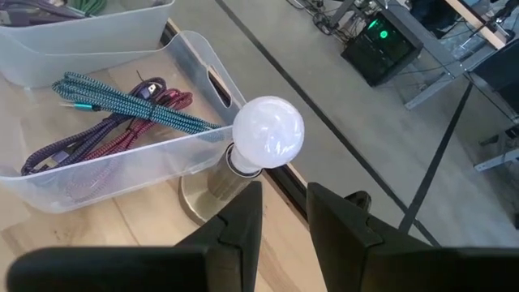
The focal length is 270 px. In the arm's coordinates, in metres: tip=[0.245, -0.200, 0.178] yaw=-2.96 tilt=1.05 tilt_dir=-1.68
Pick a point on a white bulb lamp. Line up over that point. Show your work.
White bulb lamp: at (268, 134)
Going straight down, the gripper lands at: (181, 273)
Gap right in the image ≈ 0.020 m
Gap up in the image ≈ 0.075 m
Image right, in the arm's axes = (cos(yaw), sin(yaw)) = (cos(-2.96), sin(-2.96)) = (-0.984, -0.181)
Image up, in the arm's axes = (-sin(yaw), cos(yaw)) = (0.181, -0.984)
Move = gap right · image right + gap up · image up = 0.020 · (-0.984, -0.181) + 0.075 · (0.181, -0.984) = (-0.006, -0.077) m
Goal = tip + move = (0.245, -0.200) + (-0.006, -0.077) = (0.239, -0.277) m
Length of the move = √((-0.006)² + (-0.077)²) = 0.077 m
Lined up to begin with (within 0.02 m)? 0.077 ≥ 0.02, so no
